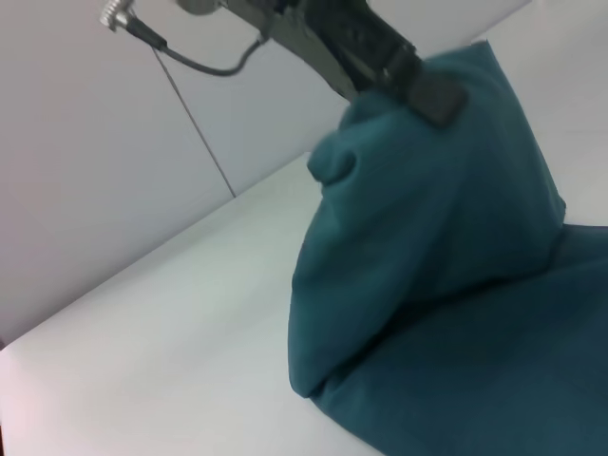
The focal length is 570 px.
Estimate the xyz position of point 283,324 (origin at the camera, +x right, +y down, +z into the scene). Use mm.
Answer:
(-23, 83, 508)

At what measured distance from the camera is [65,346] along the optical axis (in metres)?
0.72

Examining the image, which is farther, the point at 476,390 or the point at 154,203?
the point at 154,203

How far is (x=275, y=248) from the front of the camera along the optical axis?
679 millimetres

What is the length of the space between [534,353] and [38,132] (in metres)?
0.73

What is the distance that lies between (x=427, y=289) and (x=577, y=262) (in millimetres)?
97

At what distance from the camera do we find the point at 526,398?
0.986ft

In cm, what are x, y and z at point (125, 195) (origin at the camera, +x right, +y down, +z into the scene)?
(-28.1, -5.4, 88.5)

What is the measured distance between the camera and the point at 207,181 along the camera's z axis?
3.119 feet

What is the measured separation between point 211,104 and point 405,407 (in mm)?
711

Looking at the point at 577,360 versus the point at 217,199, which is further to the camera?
the point at 217,199

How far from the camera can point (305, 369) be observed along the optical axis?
0.38 m

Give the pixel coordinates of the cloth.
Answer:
[446,256]

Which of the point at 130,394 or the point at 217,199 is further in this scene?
the point at 217,199

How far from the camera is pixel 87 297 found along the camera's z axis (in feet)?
2.80

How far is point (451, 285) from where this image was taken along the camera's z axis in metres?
0.40

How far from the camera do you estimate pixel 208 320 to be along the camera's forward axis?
1.932ft

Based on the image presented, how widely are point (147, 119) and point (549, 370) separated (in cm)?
73.3
